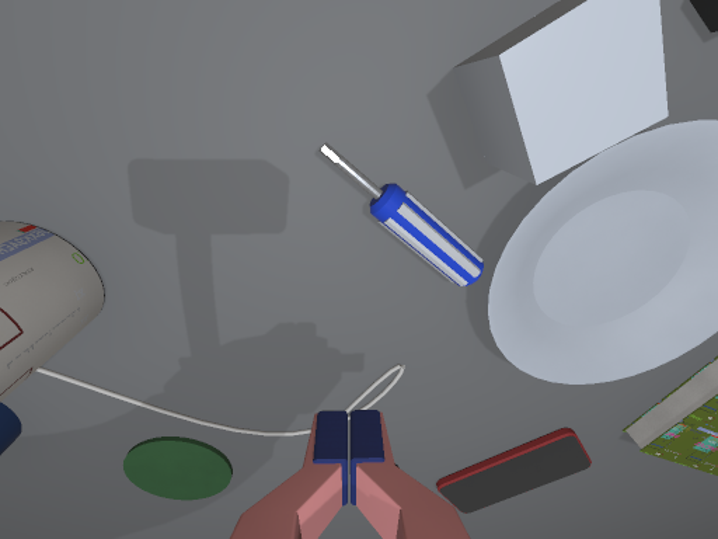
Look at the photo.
A string stretched from the coaster near (178, 468) to the plate near (614, 263) would measure 0.386 m.
Relative to the camera, the coaster near (178, 468) sits at a depth of 0.287 m.
The block near (567, 84) has a depth from the camera of 0.114 m.
